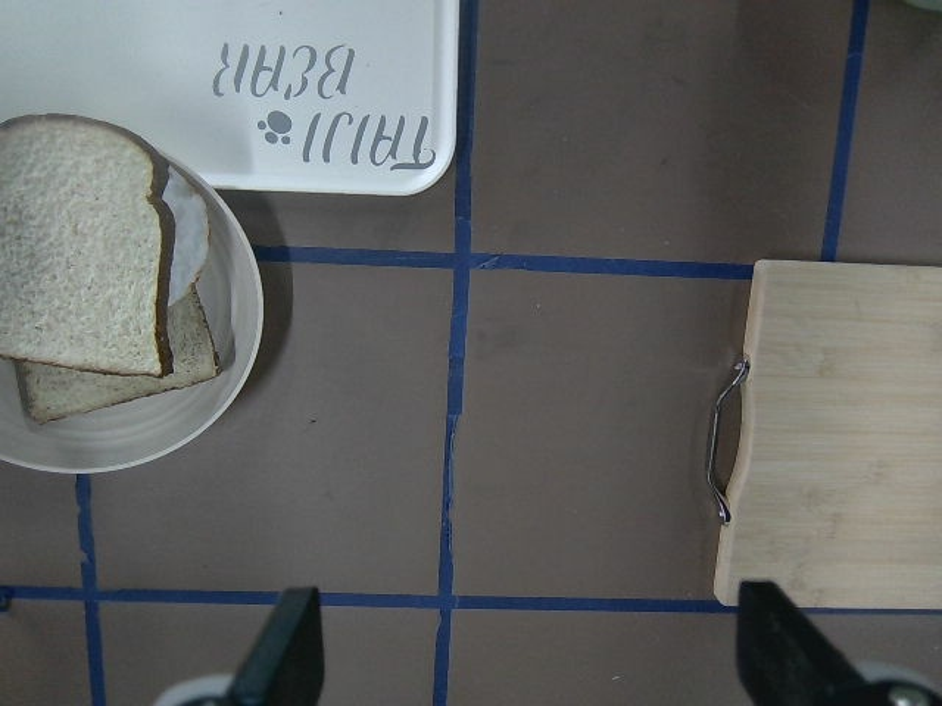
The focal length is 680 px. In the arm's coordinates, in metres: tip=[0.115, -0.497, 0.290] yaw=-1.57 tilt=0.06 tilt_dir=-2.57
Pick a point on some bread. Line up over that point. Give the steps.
Bread: pixel (86, 221)
Spot straight below the gripper: (480, 379)
Gap right in the image ≈ -0.193 m
Gap up in the image ≈ 0.101 m
Image right, in the arm's axes = (cos(yaw), sin(yaw)) = (cos(-1.57), sin(-1.57)) = (0.001, -1.000)
Image up, in the arm's axes = (-sin(yaw), cos(yaw)) = (1.000, 0.001)
Move = gap right * image right + gap up * image up = -0.193 * (0.001, -1.000) + 0.101 * (1.000, 0.001) = (0.101, 0.193) m
New position = tip + move = (0.115, -0.497) + (0.101, 0.193) = (0.216, -0.304) m
Distance to move = sqrt(0.101^2 + 0.193^2) = 0.218 m
Lined up already (within 0.02 m)? 0.218 >= 0.02, so no
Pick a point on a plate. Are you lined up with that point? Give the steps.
Plate: pixel (136, 433)
Spot straight below the gripper: (480, 379)
Gap right in the image ≈ -0.220 m
Gap up in the image ≈ -0.027 m
Image right, in the arm's axes = (cos(yaw), sin(yaw)) = (cos(-1.57), sin(-1.57)) = (0.001, -1.000)
Image up, in the arm's axes = (-sin(yaw), cos(yaw)) = (1.000, 0.001)
Move = gap right * image right + gap up * image up = -0.220 * (0.001, -1.000) + (-0.027) * (1.000, 0.001) = (-0.027, 0.220) m
New position = tip + move = (0.115, -0.497) + (-0.027, 0.220) = (0.088, -0.277) m
Distance to move = sqrt((-0.027)^2 + 0.220^2) = 0.222 m
Lined up (within 0.02 m)? 0.222 >= 0.02, so no
